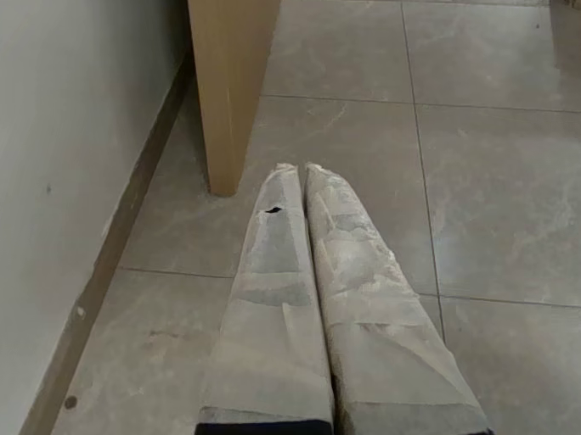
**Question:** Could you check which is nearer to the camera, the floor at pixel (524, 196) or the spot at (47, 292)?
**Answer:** The spot at (47, 292) is nearer the lens.

